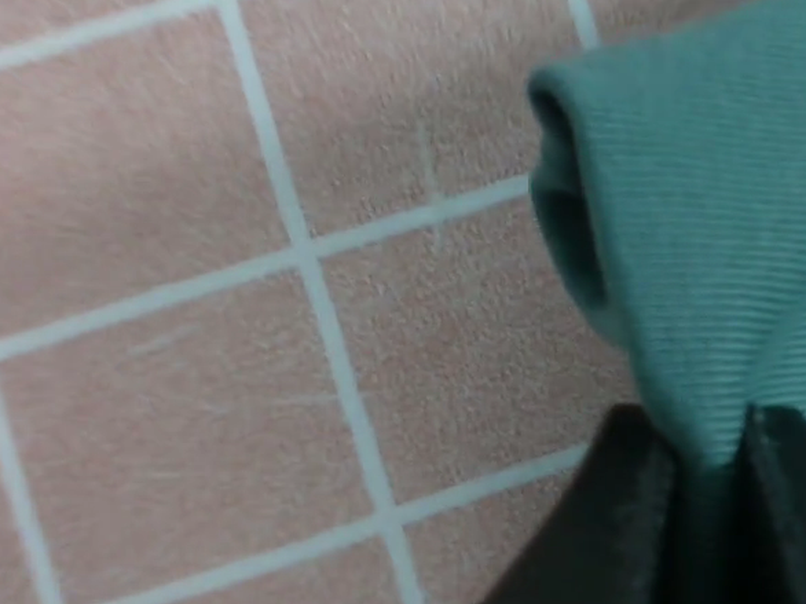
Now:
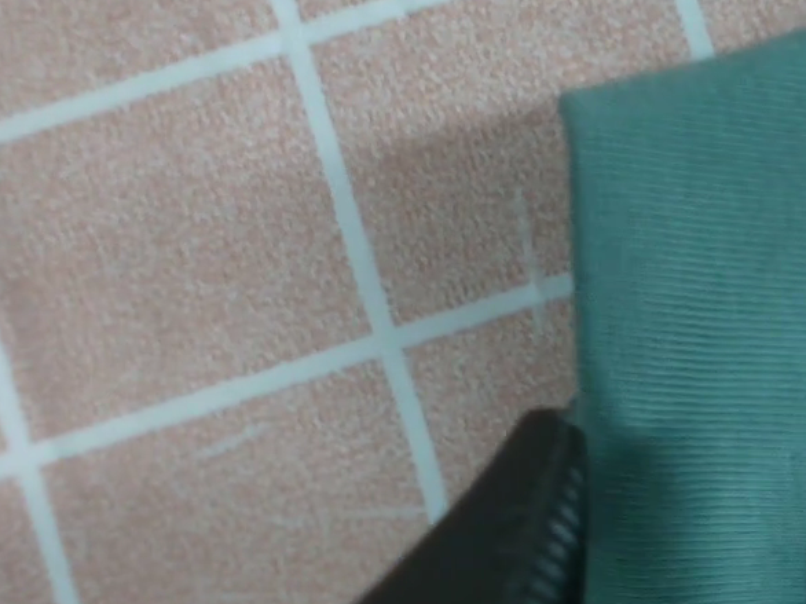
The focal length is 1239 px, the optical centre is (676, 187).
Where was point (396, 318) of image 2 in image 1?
[312, 232]
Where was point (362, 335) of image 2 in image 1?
[282, 246]
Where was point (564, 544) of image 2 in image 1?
on the gripper
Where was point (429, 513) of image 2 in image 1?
[343, 402]
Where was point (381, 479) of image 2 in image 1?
[298, 371]
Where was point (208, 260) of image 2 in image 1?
[146, 183]
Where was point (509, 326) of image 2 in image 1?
[410, 240]
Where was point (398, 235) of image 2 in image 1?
[314, 162]
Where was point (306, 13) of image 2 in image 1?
out of view
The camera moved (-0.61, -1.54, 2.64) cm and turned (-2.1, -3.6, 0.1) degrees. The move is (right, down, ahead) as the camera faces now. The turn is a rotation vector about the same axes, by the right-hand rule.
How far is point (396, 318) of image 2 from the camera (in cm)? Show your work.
Match in image 1: (312, 232)
Lens distortion: small
Corrected for the turn = (312, 232) rotated by (2.1, 3.6, -0.1) degrees = (395, 187)
Parallax in y = 187 - 318 = -131 px
Pixels from centre = 187 - 187 = 0 px
Depth = (focal length × move down - pixels from centre × move ahead) / parallax = (1239 × (-1.54) - 0 × 2.64) / (-131) = (-1908.06 - 0) / (-131) = -1908.06 / (-131) = 14.6 cm
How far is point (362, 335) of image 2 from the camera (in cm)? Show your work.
Match in image 1: (282, 246)
Lens distortion: small
Corrected for the turn = (282, 246) rotated by (2.1, 3.6, -0.1) degrees = (367, 200)
Parallax in y = 200 - 335 = -135 px
Pixels from centre = 200 - 187 = 13 px
Depth = (focal length × move down - pixels from centre × move ahead) / parallax = (1239 × (-1.54) - 13 × 2.64) / (-135) = (-1908.06 - 34.32) / (-135) = -1942.38 / (-135) = 14.4 cm
